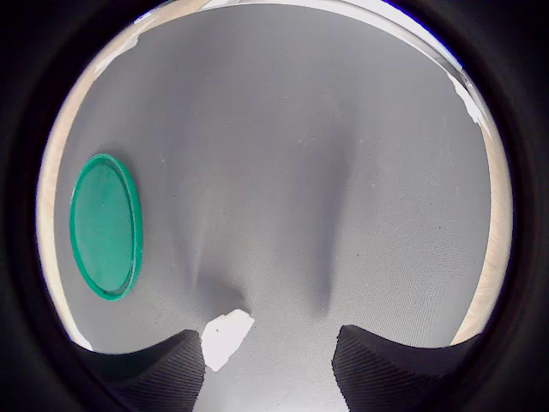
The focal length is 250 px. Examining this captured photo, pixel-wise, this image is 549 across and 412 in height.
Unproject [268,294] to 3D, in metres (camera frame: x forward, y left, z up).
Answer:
(0.098, 0.004, -0.034)

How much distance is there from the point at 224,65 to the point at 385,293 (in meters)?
0.14

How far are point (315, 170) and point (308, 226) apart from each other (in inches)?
0.89

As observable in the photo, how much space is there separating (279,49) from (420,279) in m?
0.14

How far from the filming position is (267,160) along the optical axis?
0.10 meters

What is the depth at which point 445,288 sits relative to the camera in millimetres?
98

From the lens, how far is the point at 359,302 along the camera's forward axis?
9.8 centimetres

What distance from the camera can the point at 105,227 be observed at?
0.10 meters

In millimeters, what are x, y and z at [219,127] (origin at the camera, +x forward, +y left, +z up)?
(98, 25, 37)

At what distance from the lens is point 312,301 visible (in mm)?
98

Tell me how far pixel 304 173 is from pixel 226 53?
8.1 centimetres

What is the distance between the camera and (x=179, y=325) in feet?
0.32

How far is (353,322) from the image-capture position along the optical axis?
3.85 inches

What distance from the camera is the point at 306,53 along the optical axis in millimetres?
97

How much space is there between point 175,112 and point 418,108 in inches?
5.12

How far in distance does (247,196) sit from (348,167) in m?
0.04

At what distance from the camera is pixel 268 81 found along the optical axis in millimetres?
97

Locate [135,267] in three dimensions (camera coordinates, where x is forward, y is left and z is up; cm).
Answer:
(9.2, 6.8, -2.6)
